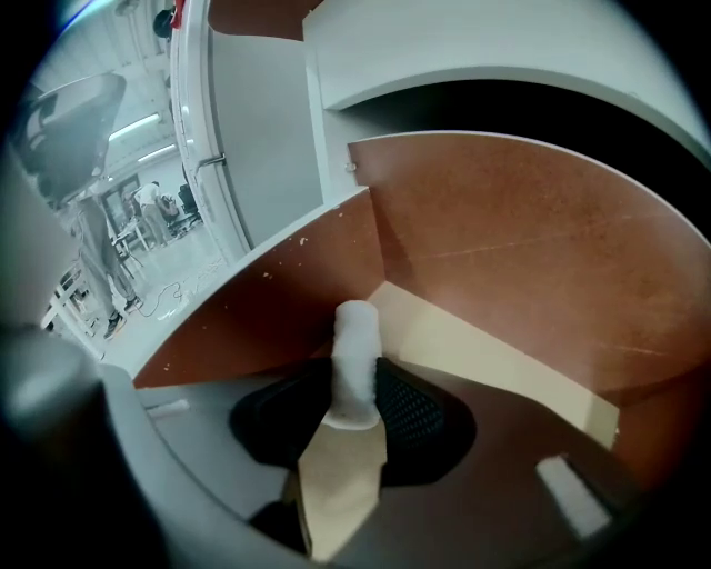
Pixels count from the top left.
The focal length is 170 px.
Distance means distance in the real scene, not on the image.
The Euclidean distance from point <254, 176> to point <299, 181> measures 4.5 inches.
Comparing point <203, 277> with point <234, 213>, the object at greater depth is point <203, 277>.
From the lens, point <299, 181> is about 14.4 inches away.
Between point <239, 256> and point <248, 171>, the nearer to the camera turns out to be point <248, 171>.
The range from the camera to point <254, 176> is 13.3 inches.
The image puts point <231, 252> at a depth of 14.8 inches.
Taking depth into account, point <234, 213> and point <203, 277> are 51.8 inches apart.
The actual distance between point <239, 256> and point <231, 252> is close to 0.9 inches.
